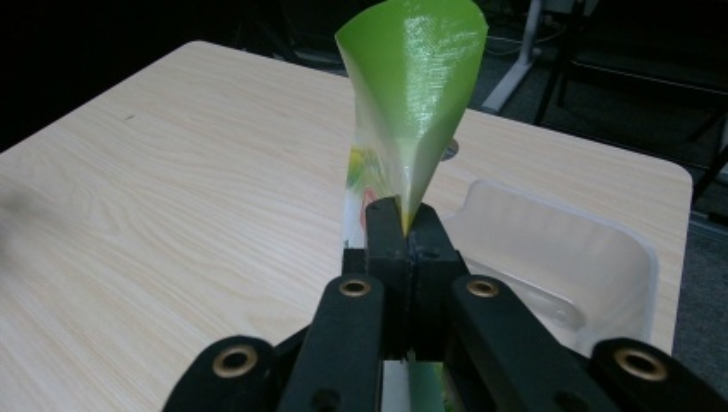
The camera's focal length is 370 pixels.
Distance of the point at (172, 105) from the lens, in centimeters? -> 56.4 centimeters
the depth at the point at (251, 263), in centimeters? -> 36.4 centimeters
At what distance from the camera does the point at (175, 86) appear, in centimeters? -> 60.0 centimeters
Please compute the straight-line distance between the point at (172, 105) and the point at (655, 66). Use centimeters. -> 101.8 centimeters
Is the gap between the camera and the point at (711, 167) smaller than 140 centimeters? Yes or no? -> yes
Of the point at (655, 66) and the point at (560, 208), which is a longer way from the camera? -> the point at (655, 66)
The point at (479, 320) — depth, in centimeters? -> 6.2 centimeters
